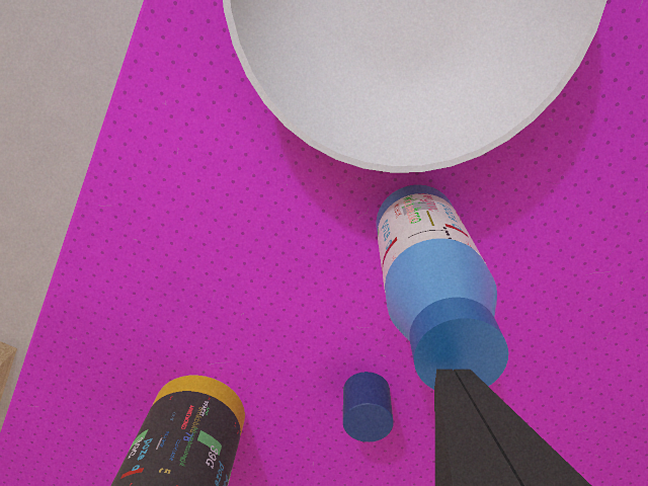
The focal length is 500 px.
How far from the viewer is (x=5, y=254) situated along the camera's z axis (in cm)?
128.4

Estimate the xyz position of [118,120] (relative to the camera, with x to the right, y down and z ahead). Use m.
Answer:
(-0.104, -0.062, 0.255)

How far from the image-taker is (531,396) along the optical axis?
313 mm

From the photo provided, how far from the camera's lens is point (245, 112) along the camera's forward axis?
25.1 cm

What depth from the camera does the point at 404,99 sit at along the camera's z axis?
0.237 m

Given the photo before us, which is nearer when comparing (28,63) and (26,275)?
(28,63)

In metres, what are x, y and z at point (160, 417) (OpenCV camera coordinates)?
(-0.093, 0.100, 0.287)

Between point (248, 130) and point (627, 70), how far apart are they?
7.19 inches

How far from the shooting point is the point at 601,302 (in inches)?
11.21

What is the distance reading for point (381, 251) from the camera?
0.758 ft

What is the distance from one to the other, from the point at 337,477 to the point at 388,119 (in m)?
0.249

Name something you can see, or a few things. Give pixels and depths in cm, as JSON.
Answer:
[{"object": "cylinder", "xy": [367, 407], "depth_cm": 28.6}, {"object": "bottle", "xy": [438, 287], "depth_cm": 17.4}]

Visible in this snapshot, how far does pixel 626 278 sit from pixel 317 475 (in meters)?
0.234

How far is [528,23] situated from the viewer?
0.216 metres

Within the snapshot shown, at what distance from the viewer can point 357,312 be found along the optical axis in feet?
0.966

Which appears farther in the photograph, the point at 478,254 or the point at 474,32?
the point at 474,32

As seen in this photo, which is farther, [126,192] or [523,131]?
[126,192]

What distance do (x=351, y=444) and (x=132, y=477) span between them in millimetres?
145
